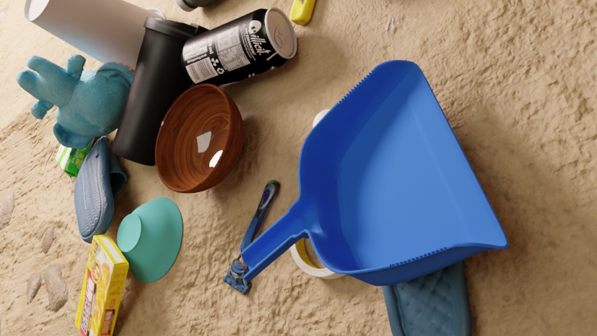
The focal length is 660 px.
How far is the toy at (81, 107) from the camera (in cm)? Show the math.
Opposite edges: (16, 80), (133, 80)
Actual size across the view ~ 18.4 cm
Size in pixels = 133 - 16 = 117 px
Distance from the camera = focal length * actual size / size in pixels = 660 * 18.4 / 117 = 103.8 cm
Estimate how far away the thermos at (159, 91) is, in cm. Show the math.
Opposite edges: (178, 22), (140, 164)
Actual size across the view ~ 22.1 cm
Size in pixels = sqrt((178 - 140)**2 + (164 - 22)**2) = 147 px
Distance from the camera = focal length * actual size / size in pixels = 660 * 22.1 / 147 = 99.2 cm
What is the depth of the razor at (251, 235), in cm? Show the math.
Opposite edges: (280, 184), (233, 288)
Actual size across the view ~ 13.9 cm
Size in pixels = sqrt((280 - 233)**2 + (288 - 184)**2) = 114 px
Distance from the camera = focal length * actual size / size in pixels = 660 * 13.9 / 114 = 80.5 cm
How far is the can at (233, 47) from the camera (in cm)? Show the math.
Opposite edges: (186, 71), (293, 28)
Actual size across the view ~ 15.6 cm
Size in pixels = sqrt((293 - 186)**2 + (71 - 28)**2) = 115 px
Distance from the camera = focal length * actual size / size in pixels = 660 * 15.6 / 115 = 89.5 cm
